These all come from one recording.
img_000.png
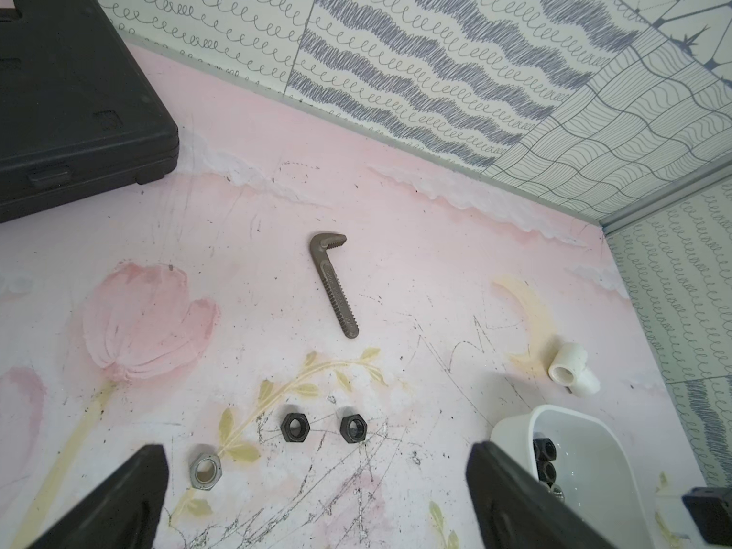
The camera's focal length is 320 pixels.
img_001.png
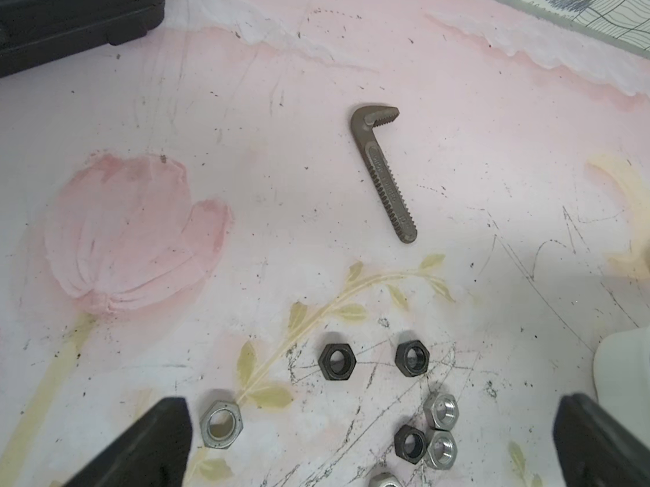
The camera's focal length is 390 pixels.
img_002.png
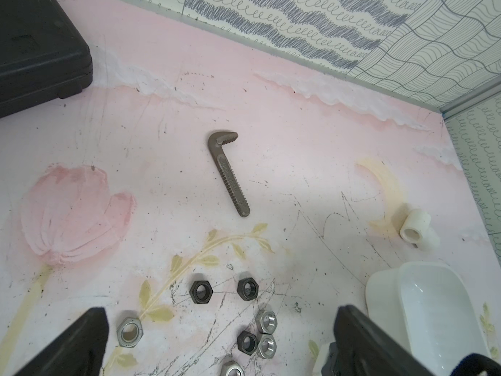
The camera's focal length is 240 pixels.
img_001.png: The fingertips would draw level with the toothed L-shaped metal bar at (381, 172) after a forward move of 11.4 inches.
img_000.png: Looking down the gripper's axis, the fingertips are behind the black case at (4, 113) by 9.7 inches.
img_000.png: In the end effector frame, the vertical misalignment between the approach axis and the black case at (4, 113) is 3.3 inches up.
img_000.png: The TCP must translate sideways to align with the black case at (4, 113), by 10.8 inches to the left.
